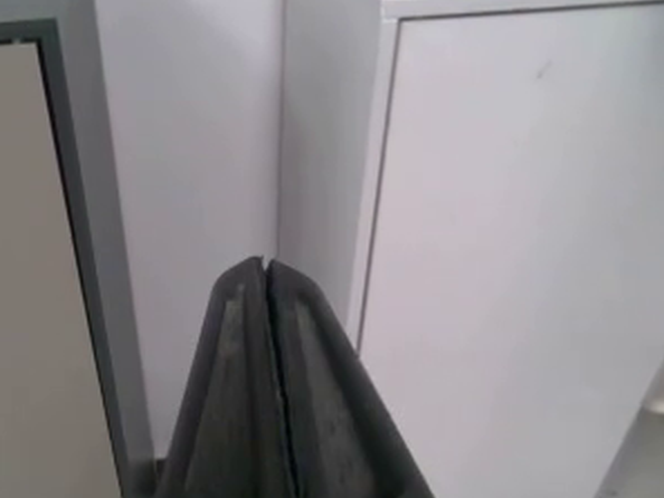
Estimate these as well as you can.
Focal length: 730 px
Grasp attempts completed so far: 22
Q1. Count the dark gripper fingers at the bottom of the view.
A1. Two fingers

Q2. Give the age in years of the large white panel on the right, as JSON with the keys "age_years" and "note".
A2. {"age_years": null, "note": "The panel's age can't be told from the photo."}

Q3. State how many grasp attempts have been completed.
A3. 22 attempts

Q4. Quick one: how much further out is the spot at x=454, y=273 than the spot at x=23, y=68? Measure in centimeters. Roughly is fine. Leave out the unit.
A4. 14

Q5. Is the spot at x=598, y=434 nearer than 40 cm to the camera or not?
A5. No

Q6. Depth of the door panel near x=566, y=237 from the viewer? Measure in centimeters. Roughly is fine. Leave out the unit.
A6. 51

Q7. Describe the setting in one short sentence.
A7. It is an indoor space with pale walls and flat, door-like panels.

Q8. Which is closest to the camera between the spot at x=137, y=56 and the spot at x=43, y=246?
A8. spot at x=43, y=246

